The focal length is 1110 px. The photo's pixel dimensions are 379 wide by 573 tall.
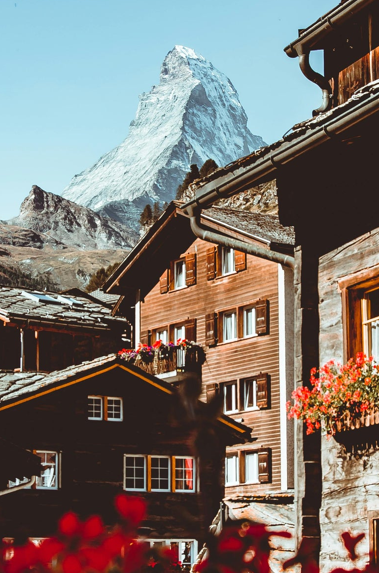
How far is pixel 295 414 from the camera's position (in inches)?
422

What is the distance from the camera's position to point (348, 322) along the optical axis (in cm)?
1081

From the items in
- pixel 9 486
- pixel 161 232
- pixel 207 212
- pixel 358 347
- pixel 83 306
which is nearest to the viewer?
pixel 358 347

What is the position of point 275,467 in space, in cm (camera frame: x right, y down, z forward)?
(275, 577, 3525)

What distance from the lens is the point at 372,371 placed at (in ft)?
32.6

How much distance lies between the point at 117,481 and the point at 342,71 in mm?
20520

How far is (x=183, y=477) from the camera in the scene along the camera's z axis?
3366 cm

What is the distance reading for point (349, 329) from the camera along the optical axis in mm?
10801

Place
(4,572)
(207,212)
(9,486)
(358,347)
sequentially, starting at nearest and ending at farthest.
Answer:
(4,572), (358,347), (9,486), (207,212)

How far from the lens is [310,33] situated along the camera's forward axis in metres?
14.1

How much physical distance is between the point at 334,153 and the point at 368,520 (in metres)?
3.59

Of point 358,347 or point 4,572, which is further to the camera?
point 358,347

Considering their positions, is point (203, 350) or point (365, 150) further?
point (203, 350)

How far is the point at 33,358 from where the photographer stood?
45.7 meters

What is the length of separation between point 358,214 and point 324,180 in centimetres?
69

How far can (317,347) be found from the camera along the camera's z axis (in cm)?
1126

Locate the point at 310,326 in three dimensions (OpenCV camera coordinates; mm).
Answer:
(1222, 405, 11253)

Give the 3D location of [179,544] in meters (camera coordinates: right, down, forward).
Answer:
(-0.29, 7.64, 32.66)

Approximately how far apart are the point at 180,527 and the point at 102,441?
3.39m

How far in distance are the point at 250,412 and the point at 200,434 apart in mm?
33606

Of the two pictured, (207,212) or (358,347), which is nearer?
(358,347)

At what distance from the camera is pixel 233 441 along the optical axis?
3332cm

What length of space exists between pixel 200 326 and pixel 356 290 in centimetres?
2896
